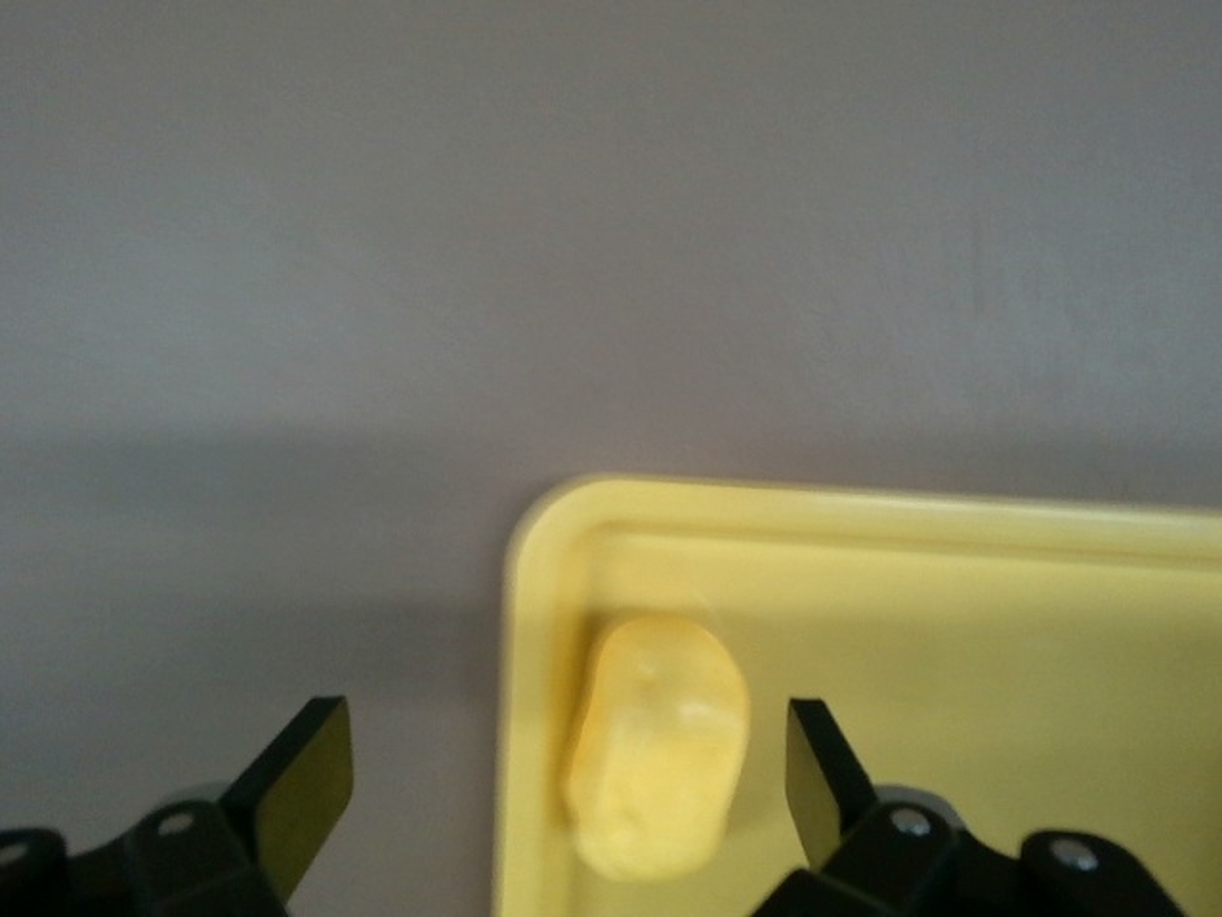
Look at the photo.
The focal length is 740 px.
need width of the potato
6.1cm

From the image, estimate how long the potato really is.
9.7cm

